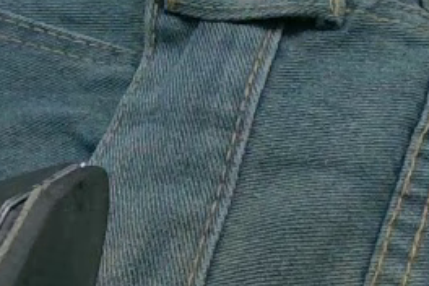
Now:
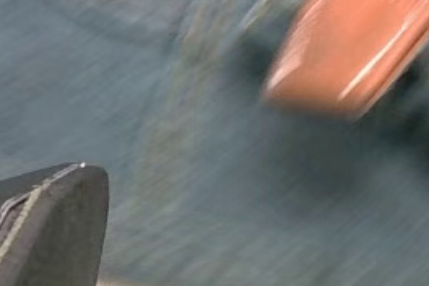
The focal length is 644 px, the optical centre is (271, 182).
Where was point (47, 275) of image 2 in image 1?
on the gripper
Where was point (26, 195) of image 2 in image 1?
on the gripper
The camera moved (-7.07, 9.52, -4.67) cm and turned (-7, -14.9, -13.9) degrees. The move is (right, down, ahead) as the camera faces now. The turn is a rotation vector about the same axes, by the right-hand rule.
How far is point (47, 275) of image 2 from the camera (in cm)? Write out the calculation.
In image 1: it moves with the camera, so can't triangulate
Depth by eye ≈ 7.0 cm
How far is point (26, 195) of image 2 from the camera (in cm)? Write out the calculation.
In image 1: it moves with the camera, so can't triangulate
Depth by eye ≈ 7.3 cm
